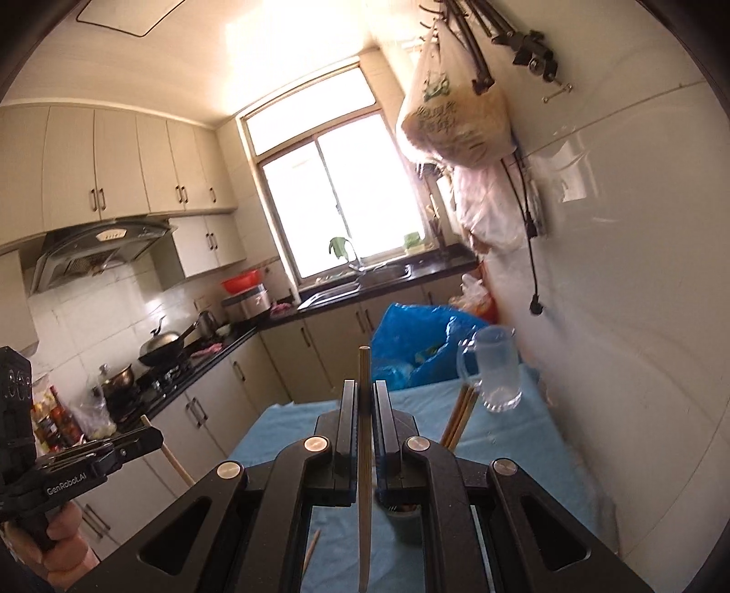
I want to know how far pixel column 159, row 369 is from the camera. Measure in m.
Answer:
Approximately 1.24 meters.
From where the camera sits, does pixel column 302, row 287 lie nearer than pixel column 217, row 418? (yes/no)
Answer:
No.
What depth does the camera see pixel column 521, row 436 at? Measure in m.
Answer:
Approximately 0.39 meters.
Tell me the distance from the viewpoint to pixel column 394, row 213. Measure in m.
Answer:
Approximately 2.00 meters.
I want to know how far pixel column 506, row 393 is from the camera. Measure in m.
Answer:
Approximately 0.46 meters.
